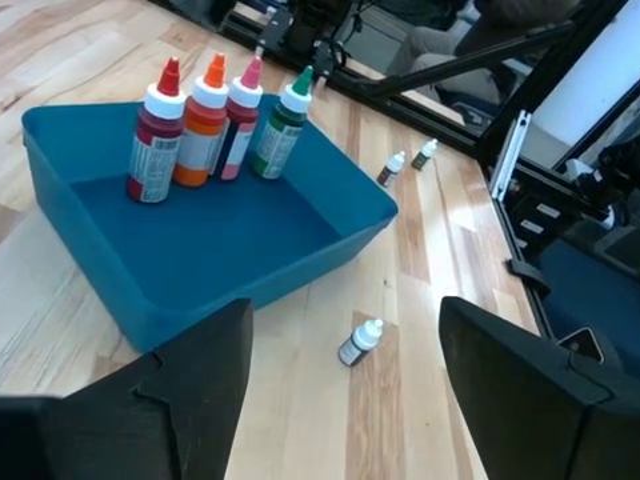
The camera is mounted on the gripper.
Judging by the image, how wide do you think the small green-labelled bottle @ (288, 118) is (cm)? Approximately 3.2 centimeters
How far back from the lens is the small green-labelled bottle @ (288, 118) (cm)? Approximately 41.0 centimeters
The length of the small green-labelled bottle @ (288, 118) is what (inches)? Approximately 4.6 inches
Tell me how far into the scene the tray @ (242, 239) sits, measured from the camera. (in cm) Approximately 38.7 centimeters
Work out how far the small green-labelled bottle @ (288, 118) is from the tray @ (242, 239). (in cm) Approximately 12.4 centimeters
